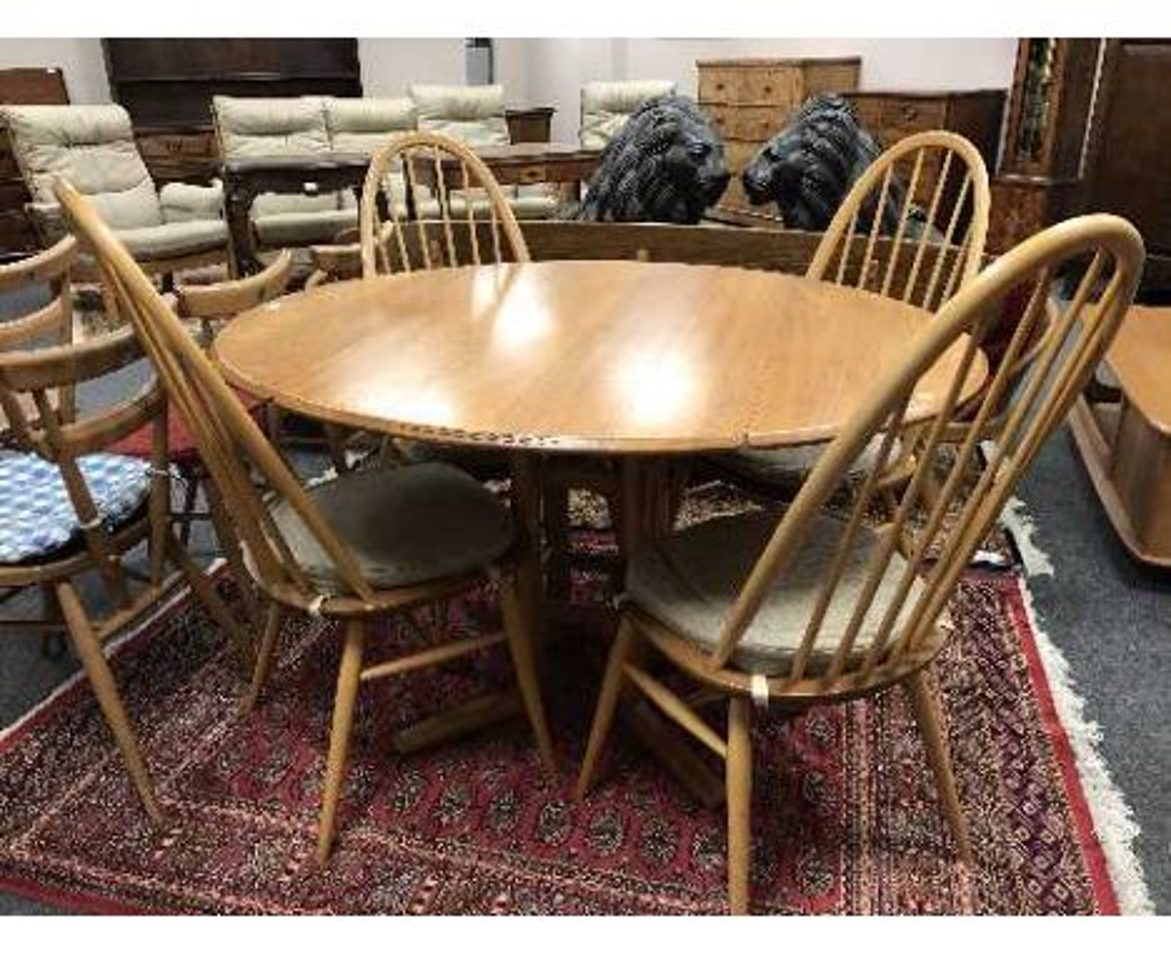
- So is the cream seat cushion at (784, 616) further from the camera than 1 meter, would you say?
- Yes.
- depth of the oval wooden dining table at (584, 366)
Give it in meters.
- 2.146 meters.
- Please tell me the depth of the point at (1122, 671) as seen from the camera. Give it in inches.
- 104.2 inches.
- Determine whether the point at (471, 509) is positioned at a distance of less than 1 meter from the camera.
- No.
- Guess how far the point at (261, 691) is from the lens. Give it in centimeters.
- 257.0 centimeters.
